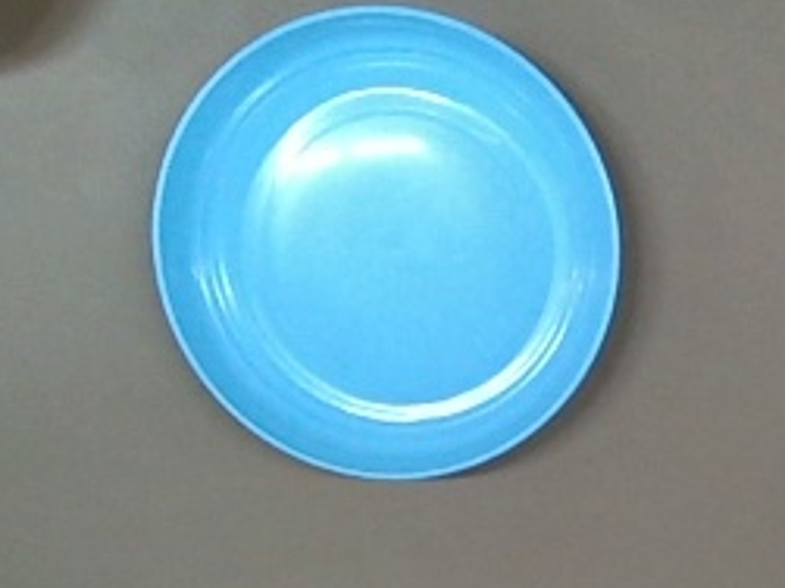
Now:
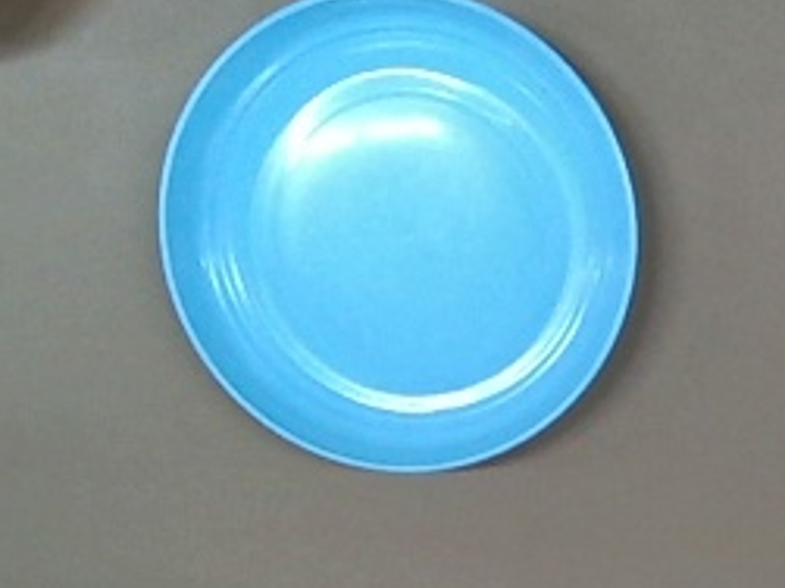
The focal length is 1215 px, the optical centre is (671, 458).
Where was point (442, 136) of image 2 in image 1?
[430, 153]
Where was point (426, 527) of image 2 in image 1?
[410, 534]
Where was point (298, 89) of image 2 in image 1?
[290, 106]
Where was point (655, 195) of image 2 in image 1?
[637, 213]
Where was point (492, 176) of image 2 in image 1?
[479, 193]
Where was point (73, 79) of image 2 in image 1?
[70, 93]
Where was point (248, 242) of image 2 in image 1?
[239, 253]
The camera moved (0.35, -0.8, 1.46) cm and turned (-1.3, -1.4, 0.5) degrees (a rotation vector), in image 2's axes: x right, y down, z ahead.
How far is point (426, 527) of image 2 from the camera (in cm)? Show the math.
In image 1: (410, 534)
Lens distortion: small
Without the rotation = (410, 534) rotated by (1.3, 1.4, -0.5) degrees = (442, 508)
Parallax in y = 508 − 527 = -19 px
Pixels from centre = 508 − 458 = 50 px
Depth = (focal length × move down − pixels from centre × move ahead) ÷ parallax = (1215 × (-0.8) − 50 × 1.46) ÷ (-19) = (-972 − 73) ÷ (-19) = -1045 ÷ (-19) = 55.0 cm
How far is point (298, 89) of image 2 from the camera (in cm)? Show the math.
In image 1: (290, 106)
Lens distortion: small
Without the rotation = (290, 106) rotated by (1.3, 1.4, -0.5) degrees = (317, 82)
Parallax in x = 317 − 298 = 19 px
Pixels from centre = 317 − 671 = -354 px
Depth = (focal length × move right − pixels from centre × move ahead) ÷ parallax = (1215 × 0.35 − (-354) × 1.46) ÷ 19 = (425.25 − (-516.84)) ÷ 19 = 942.09 ÷ 19 = 49.6 cm
